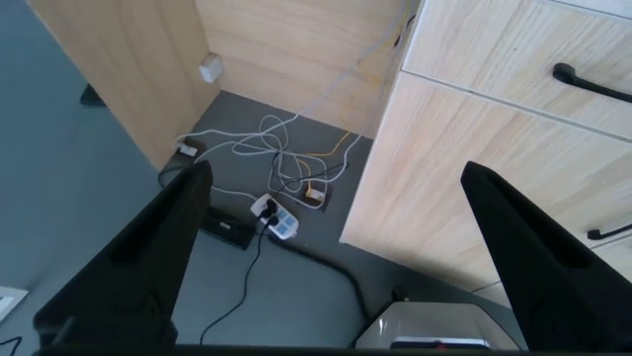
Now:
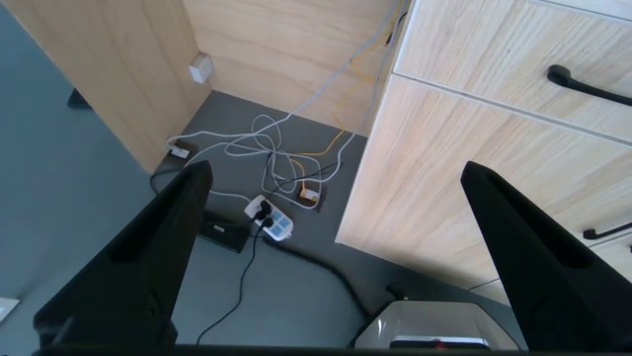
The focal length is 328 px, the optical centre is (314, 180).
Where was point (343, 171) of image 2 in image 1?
[348, 172]
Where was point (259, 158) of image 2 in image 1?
[266, 158]
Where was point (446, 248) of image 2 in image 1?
[450, 249]
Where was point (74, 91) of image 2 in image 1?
[88, 88]
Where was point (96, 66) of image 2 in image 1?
[110, 63]
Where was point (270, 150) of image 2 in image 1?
[276, 150]
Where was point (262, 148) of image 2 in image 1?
[269, 148]
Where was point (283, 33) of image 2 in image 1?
[293, 34]
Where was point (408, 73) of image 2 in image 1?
[416, 70]
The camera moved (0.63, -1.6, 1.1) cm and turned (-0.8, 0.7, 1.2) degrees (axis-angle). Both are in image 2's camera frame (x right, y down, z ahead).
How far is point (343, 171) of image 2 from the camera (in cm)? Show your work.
Same point in image 1: (348, 172)
Lens distortion: small
Without the rotation = (348, 172) rotated by (0.8, -0.7, -1.2) degrees = (344, 167)
Parallax in y = 167 - 171 = -4 px, too small to triangulate
Depth by eye ≈ 111.5 cm
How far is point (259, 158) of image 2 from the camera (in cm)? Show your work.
Same point in image 1: (266, 158)
Lens distortion: small
Without the rotation = (266, 158) rotated by (0.8, -0.7, -1.2) degrees = (261, 154)
Parallax in y = 154 - 158 = -4 px, too small to triangulate
Depth by eye ≈ 112.0 cm
